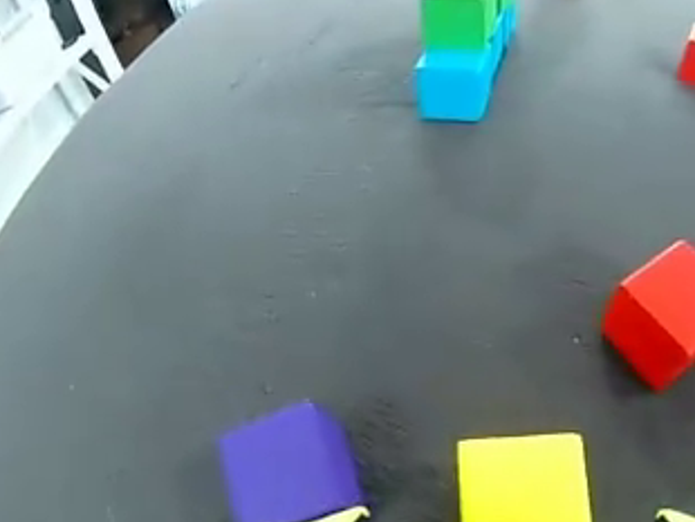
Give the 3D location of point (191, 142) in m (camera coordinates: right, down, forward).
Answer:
(-0.098, -0.072, 0.271)

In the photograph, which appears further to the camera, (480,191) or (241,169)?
(241,169)

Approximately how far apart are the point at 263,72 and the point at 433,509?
28.0cm

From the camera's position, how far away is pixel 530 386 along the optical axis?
0.446 ft

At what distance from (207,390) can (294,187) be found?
98mm

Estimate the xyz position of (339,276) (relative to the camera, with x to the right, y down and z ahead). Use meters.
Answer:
(-0.003, 0.006, 0.181)

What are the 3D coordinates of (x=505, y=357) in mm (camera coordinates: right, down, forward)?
(51, 31, 144)

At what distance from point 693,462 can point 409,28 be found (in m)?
0.300

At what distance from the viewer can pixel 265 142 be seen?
0.248 meters

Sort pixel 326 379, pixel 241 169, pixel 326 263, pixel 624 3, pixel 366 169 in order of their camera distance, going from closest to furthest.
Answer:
pixel 326 379 → pixel 326 263 → pixel 366 169 → pixel 241 169 → pixel 624 3

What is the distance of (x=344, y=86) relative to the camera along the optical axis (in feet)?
0.863

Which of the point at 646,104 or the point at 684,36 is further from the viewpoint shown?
the point at 684,36

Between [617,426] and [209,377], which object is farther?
[209,377]

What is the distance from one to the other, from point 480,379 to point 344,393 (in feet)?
0.149

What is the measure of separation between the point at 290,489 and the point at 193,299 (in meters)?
0.107

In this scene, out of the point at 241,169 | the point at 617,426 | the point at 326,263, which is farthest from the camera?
the point at 241,169

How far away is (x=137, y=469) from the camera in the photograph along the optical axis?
0.519 ft

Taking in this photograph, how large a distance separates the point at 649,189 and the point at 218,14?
0.419 meters

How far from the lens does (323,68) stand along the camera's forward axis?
0.283 metres

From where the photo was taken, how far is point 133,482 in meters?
0.155

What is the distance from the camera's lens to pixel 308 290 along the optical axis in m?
0.181

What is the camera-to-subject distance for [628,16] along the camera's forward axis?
0.883 ft

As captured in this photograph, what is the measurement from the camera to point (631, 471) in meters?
0.110
